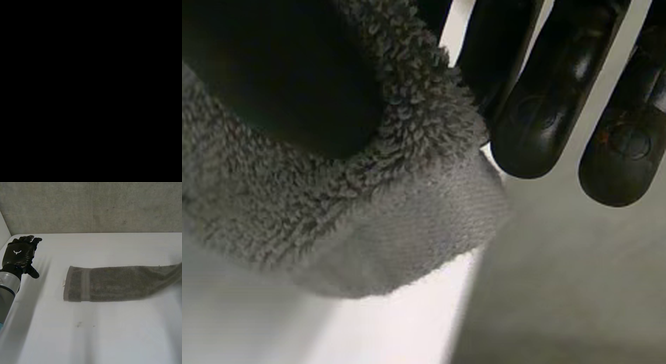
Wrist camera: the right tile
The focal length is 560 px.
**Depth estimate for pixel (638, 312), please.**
Roughly 74.1 centimetres

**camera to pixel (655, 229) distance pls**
Roughly 66.7 centimetres

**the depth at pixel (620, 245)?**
Roughly 69.3 centimetres

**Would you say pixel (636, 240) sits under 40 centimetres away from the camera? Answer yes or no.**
No

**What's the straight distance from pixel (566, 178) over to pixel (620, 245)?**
Roughly 11.5 centimetres

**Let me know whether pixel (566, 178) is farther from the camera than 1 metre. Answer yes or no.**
No

